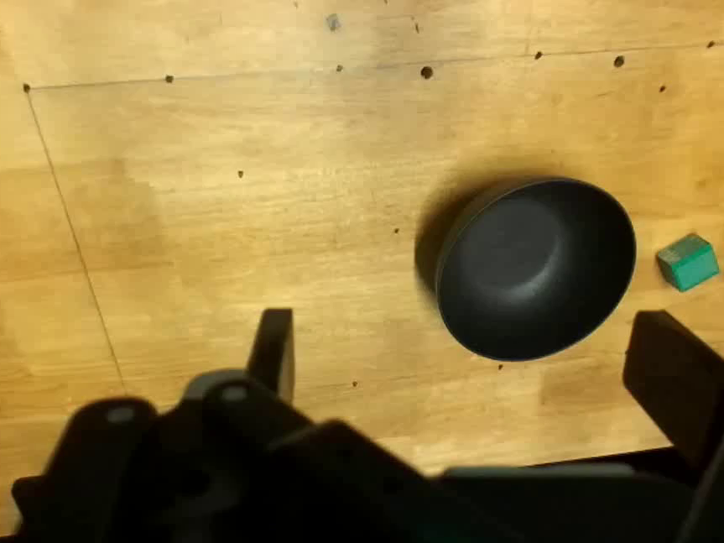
Input: The green block located at <687, 261> from the black bowl located at <538, 254>, distance? Answer in a sentence.
Output: Measured in 3D, the distance from the green block located at <687, 261> to the black bowl located at <538, 254> is 134 mm.
Input: What's the minimum gripper opening that fits around the black bowl located at <538, 254>? Answer in a sentence.
Output: The physical width of the black bowl located at <538, 254> comes out to 168 mm.
